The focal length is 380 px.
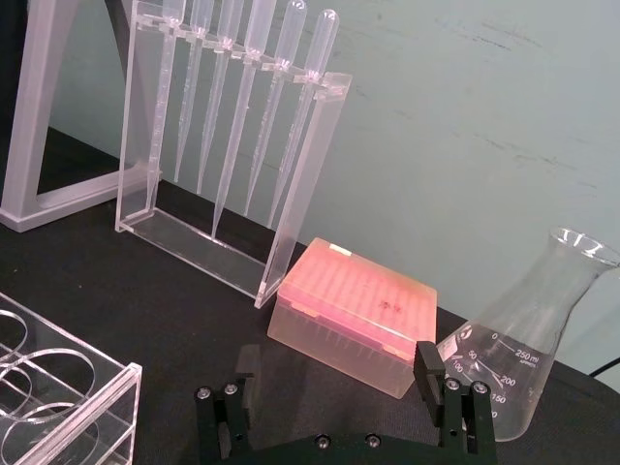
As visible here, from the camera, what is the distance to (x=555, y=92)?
0.505 m

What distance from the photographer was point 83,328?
0.821 ft

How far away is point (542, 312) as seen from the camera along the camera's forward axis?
23.5 cm

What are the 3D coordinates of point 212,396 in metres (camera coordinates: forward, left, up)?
(0.134, 0.034, -0.058)

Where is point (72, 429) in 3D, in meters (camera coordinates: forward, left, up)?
(0.128, 0.080, -0.067)

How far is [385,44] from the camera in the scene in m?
0.554

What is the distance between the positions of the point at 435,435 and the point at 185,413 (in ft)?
0.553

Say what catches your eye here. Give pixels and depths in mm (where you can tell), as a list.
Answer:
- pink lidded tip box (354, 309): 267 mm
- clear glass conical flask (523, 358)

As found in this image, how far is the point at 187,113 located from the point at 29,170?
0.434 feet

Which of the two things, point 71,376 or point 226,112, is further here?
point 226,112

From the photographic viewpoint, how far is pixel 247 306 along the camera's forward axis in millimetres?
313

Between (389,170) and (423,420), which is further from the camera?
(389,170)

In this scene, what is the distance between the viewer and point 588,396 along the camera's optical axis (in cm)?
34.6

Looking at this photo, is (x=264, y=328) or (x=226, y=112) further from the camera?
(x=226, y=112)

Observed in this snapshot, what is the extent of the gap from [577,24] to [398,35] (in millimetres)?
219

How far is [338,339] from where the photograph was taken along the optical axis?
272 mm

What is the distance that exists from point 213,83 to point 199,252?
0.494 feet

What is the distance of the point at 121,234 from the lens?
0.346 meters
